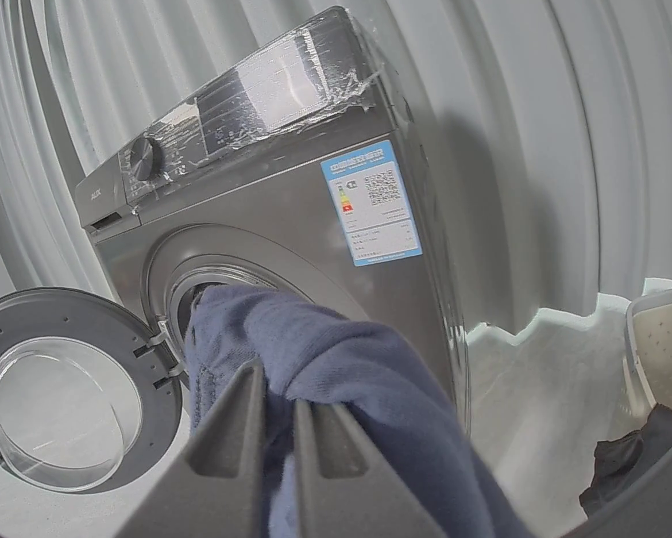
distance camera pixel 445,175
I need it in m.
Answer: Pixel 445,175 sits about 0.779 m away.
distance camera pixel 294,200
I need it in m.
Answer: Pixel 294,200 sits about 0.292 m away.
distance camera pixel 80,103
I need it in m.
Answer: Pixel 80,103 sits about 0.892 m away.
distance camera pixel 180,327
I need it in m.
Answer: Pixel 180,327 sits about 0.487 m away.
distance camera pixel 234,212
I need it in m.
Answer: Pixel 234,212 sits about 0.322 m away.
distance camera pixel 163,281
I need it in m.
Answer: Pixel 163,281 sits about 0.453 m away.
